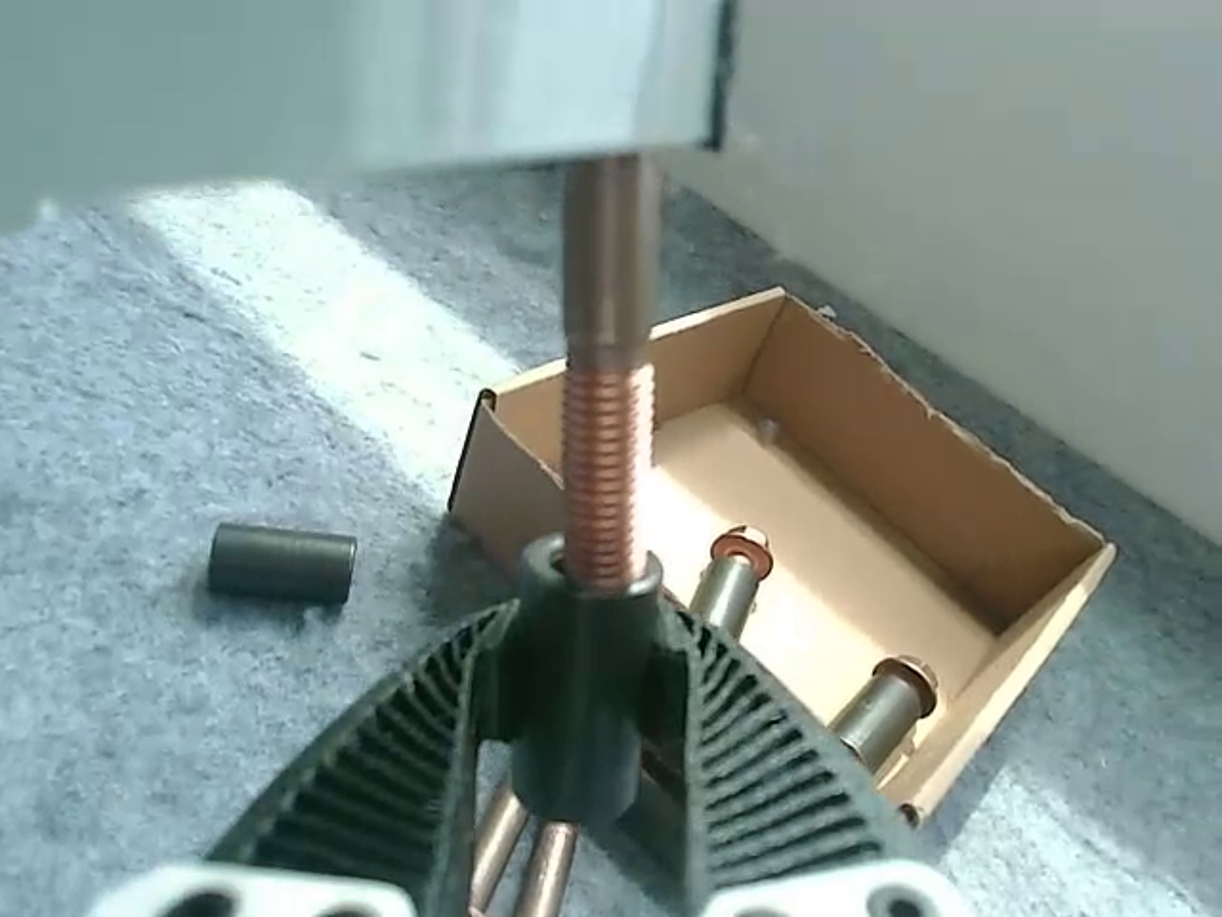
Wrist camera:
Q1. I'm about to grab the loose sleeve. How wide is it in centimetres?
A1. 1.8 cm

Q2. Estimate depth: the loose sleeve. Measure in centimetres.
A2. 22.1 cm

